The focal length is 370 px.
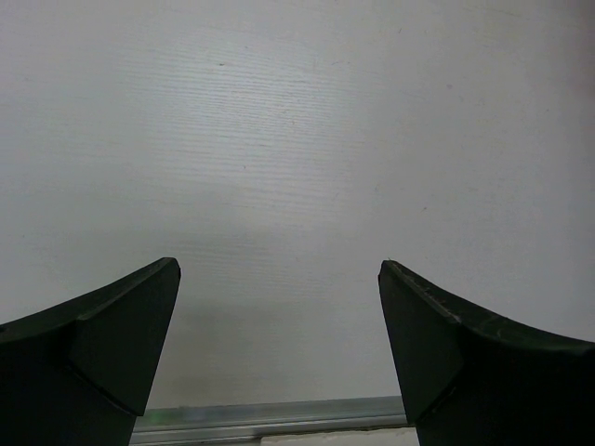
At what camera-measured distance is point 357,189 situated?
33.0 centimetres

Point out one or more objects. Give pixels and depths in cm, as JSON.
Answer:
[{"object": "metal rail", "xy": [270, 416], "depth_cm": 33.6}]

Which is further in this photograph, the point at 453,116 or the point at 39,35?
the point at 453,116

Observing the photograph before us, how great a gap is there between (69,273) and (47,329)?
0.798 ft

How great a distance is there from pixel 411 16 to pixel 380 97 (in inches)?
3.11

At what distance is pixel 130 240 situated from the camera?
29.4 cm

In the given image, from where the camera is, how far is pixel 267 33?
0.30 metres

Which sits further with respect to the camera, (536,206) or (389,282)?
(536,206)

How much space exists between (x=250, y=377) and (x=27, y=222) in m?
0.22

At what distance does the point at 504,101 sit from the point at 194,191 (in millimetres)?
308

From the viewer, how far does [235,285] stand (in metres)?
0.31

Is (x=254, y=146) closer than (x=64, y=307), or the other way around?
(x=64, y=307)

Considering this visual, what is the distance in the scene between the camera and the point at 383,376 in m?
0.35

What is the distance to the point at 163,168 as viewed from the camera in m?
0.29

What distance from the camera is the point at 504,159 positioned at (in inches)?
14.15

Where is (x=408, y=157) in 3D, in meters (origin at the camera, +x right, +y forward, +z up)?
(0.110, 0.338, 0.064)

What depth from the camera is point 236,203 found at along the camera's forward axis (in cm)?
30.9

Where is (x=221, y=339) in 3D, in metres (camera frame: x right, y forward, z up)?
(-0.059, 0.315, -0.098)
